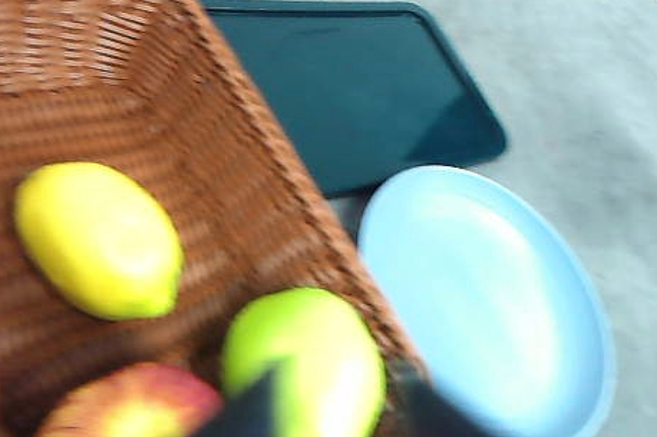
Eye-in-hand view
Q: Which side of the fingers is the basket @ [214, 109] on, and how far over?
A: 0.068 m to the left.
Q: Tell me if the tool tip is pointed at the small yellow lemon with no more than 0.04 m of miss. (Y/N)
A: N.
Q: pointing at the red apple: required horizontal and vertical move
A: 0.074 m to the left, 0.061 m down.
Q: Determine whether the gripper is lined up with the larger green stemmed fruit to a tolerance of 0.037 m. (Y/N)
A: N.
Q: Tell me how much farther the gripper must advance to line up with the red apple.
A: 0.065 m.
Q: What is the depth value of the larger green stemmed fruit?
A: 0.260 m.
